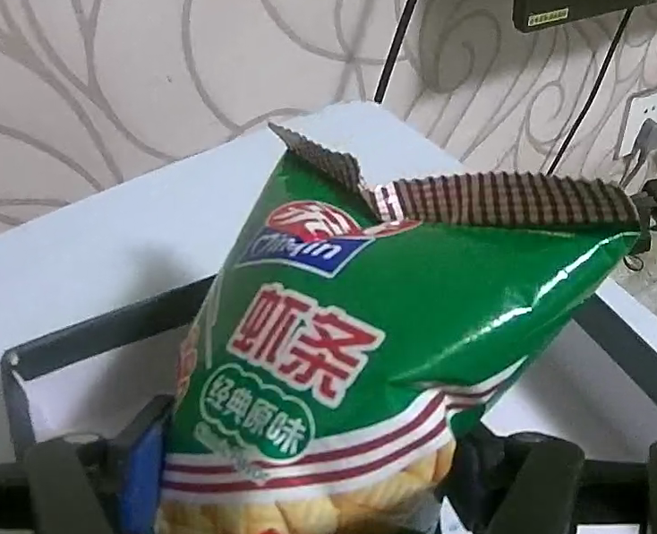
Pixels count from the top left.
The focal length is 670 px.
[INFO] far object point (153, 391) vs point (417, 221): point (153, 391)
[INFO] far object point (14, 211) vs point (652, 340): point (14, 211)
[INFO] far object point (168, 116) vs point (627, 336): point (168, 116)
